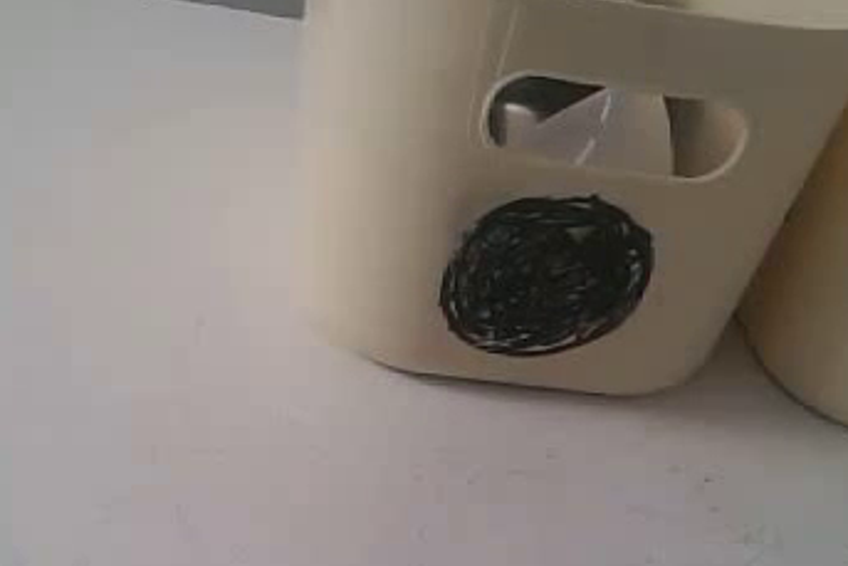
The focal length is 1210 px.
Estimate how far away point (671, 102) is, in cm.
37.1
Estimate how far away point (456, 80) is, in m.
0.341
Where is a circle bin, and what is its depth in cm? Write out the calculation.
Pixel: (480, 258)
Edge pixels: (305, 152), (817, 152)
Apparent span = 817 - 305 = 512 px
Actual span ~ 15.8 cm
Depth = focal length * actual span / apparent span = 1210 * 15.8 / 512 = 37.3 cm
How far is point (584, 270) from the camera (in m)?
0.385
